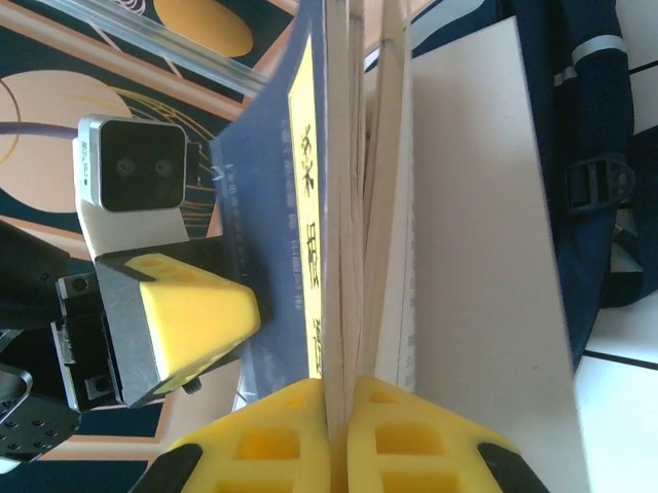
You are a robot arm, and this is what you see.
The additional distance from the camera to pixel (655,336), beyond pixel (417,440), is 16 centimetres.
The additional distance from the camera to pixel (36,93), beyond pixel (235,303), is 55 centimetres.
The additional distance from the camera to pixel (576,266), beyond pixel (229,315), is 11 centimetres.
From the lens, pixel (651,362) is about 23 centimetres away.
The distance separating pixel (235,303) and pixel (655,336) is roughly 24 centimetres.
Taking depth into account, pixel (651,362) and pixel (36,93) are 89 centimetres apart.
